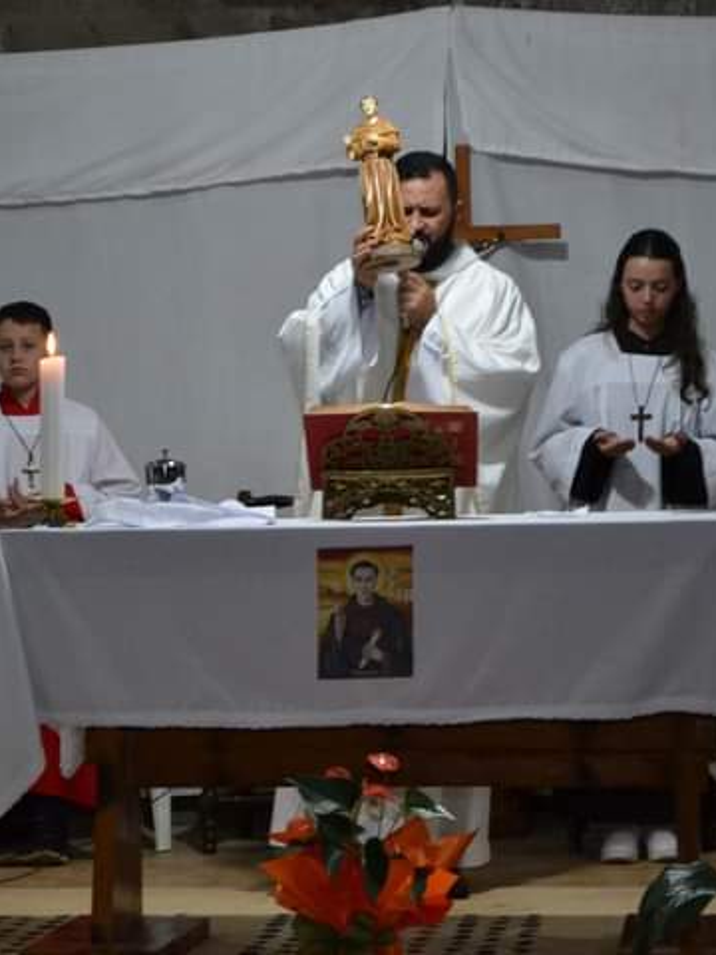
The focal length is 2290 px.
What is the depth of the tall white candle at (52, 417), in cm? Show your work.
Endpoints: (52, 332), (50, 502)
Physical size ≈ 38.9 cm
Size in the image = √((52 − 50)² + (502 − 332)²) = 170 px
Depth = focal length × physical size / size in the image = 2290 × 38.9 / 170 = 524.0 cm
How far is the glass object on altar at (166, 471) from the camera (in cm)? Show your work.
Endpoints: (165, 448), (165, 500)
Physical size ≈ 15.0 cm
Size in the image = 500 − 448 = 52 px
Depth = focal length × physical size / size in the image = 2290 × 15.0 / 52 = 660.6 cm
